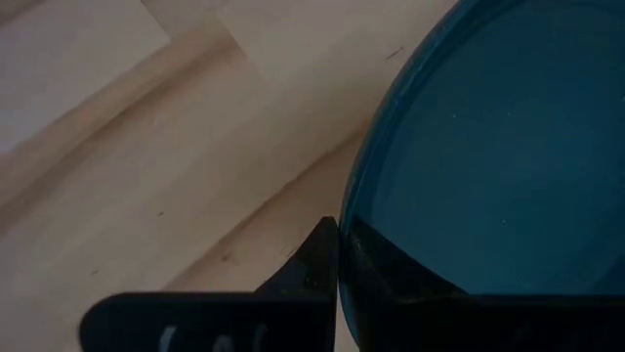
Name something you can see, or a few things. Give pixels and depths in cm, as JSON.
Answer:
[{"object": "dark teal plate", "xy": [488, 155], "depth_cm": 13.0}]

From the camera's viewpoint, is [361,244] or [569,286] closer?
[361,244]

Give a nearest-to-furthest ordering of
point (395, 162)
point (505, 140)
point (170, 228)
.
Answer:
point (395, 162) → point (505, 140) → point (170, 228)

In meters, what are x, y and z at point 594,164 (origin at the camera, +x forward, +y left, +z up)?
(0.149, -0.133, 0.007)

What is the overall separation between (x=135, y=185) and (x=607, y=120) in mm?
216

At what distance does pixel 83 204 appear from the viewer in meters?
0.141

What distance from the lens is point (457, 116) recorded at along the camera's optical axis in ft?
0.386

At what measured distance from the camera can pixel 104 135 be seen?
141 millimetres

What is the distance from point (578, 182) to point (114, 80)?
22.3 cm

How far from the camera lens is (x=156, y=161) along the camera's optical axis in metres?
0.149

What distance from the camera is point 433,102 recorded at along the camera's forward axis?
0.111m

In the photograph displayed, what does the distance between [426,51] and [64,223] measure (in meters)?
0.162

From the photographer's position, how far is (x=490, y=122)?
0.407 ft

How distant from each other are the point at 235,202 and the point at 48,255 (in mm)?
84

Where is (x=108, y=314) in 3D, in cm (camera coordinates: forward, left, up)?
(3.4, 2.2, -1.5)

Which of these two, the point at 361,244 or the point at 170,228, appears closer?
the point at 361,244

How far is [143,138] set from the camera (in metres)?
0.146

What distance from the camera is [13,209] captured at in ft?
0.437
